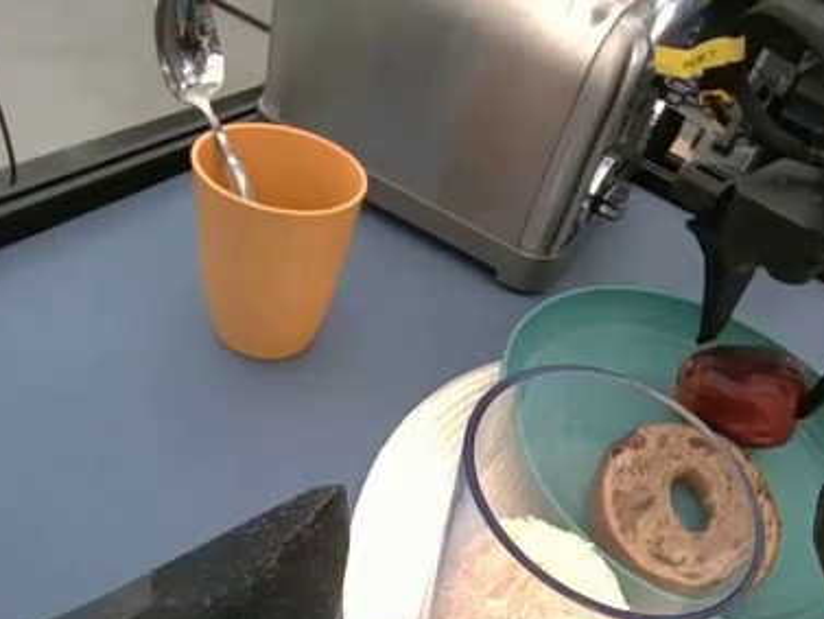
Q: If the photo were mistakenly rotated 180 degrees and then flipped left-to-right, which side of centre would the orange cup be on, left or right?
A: Left.
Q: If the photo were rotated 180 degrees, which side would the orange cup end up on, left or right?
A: Right.
